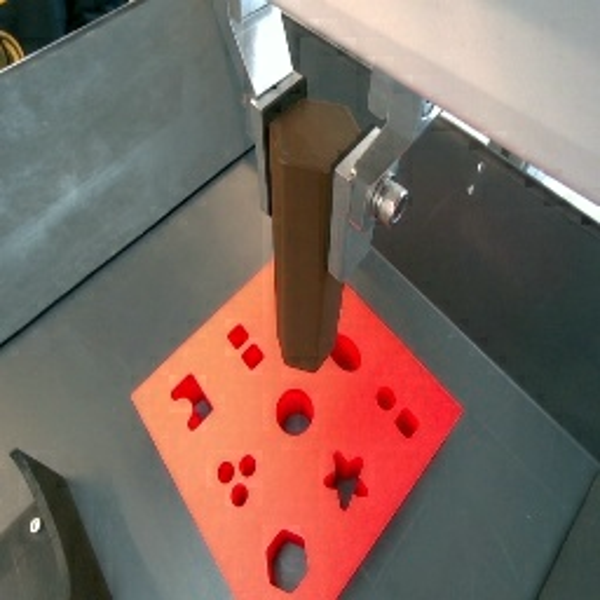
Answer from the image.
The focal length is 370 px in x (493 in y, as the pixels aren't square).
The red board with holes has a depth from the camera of 321 millimeters.
